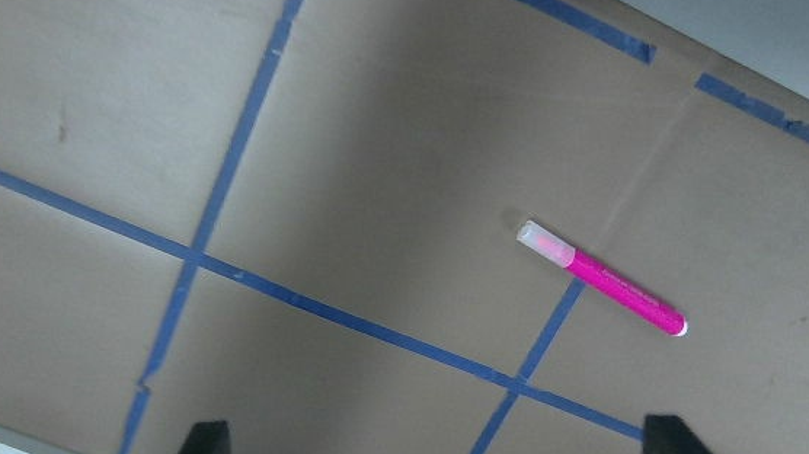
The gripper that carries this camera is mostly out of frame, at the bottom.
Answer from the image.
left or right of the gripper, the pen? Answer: right
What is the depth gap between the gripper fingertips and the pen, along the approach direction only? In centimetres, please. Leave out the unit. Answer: 27.8
